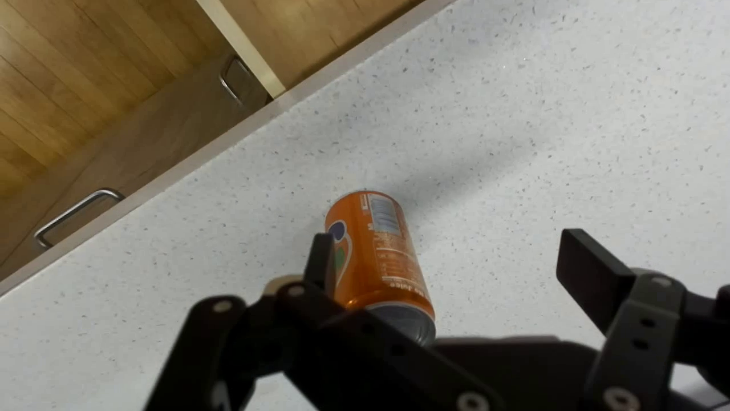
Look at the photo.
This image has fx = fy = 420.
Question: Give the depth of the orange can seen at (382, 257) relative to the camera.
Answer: 23 cm

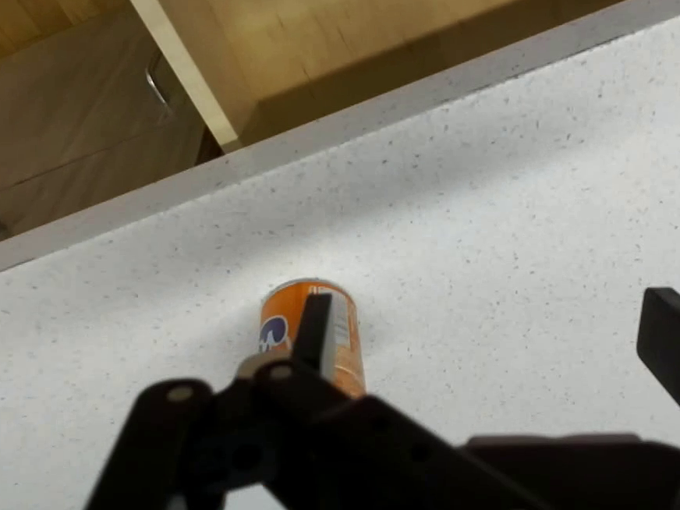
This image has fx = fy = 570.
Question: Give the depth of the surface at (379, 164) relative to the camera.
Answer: 29 cm

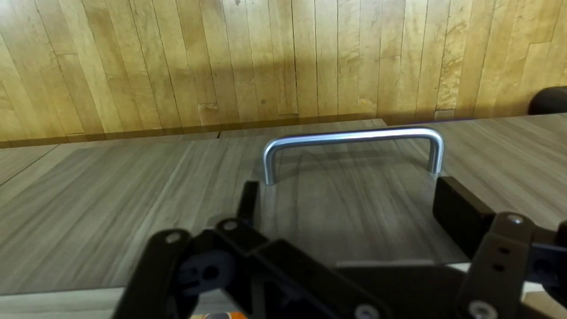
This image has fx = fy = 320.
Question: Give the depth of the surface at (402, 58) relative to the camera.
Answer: 89 cm

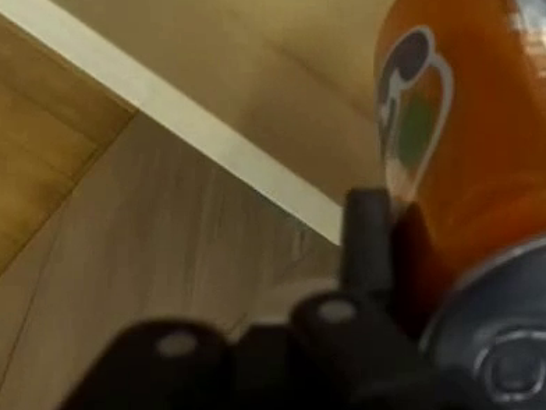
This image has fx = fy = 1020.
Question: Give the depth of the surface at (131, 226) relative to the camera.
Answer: 83 cm

